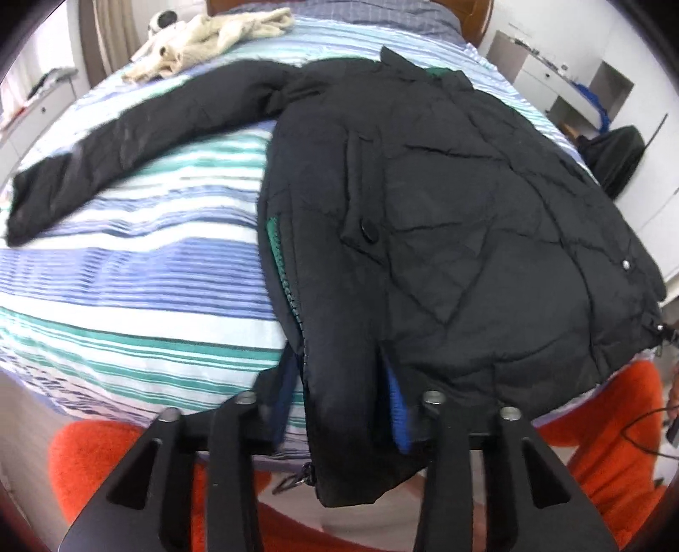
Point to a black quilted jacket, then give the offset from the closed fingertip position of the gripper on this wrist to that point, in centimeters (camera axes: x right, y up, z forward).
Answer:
(446, 212), offset (7.9, 8.6, 4.2)

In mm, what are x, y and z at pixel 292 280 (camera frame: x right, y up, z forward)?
(-22, 2, 126)

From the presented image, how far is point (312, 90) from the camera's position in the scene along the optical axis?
0.841 ft

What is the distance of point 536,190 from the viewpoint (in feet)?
0.69

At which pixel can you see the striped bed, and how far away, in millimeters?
(127,276), 141 millimeters

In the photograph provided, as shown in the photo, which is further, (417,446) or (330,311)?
(330,311)

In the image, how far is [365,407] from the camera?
0.10 meters

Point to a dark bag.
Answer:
(619, 161)

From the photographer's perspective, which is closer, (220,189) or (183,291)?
(183,291)

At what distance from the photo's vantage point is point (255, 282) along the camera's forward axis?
150 mm

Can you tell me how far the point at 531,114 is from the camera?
0.49 m

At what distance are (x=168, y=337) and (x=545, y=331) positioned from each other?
0.23 meters

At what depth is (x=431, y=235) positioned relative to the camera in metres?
0.16

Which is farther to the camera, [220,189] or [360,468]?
[220,189]

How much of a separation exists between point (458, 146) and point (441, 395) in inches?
9.76

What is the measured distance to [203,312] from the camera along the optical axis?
136 mm

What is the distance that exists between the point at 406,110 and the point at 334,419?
309 mm

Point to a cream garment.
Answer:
(211,38)

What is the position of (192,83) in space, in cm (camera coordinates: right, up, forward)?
(-17.9, 24.8, 21.5)

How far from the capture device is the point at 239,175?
0.20 meters

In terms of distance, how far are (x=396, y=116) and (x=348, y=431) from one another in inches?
11.33
